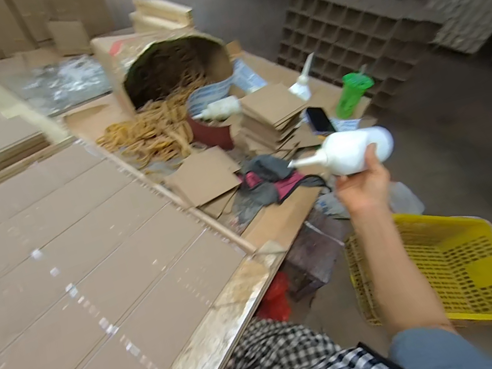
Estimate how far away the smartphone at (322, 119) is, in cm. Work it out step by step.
Edges: (309, 106), (327, 135)
True size parallel to the image plane ≈ 11.3 cm
Size in pixels = √((327 − 309)² + (135 − 106)²) = 34 px
Focal length ≈ 220 px
Depth = focal length × true size / size in pixels = 220 × 11.3 / 34 = 73.1 cm
